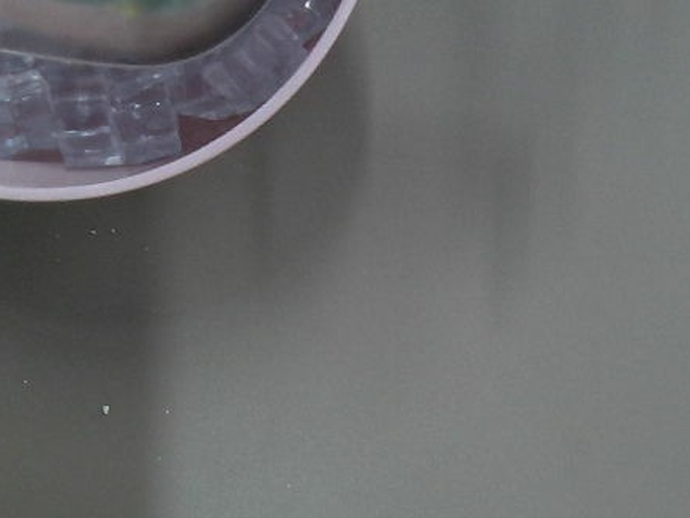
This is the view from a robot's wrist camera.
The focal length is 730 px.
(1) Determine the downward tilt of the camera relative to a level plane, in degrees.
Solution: 87°
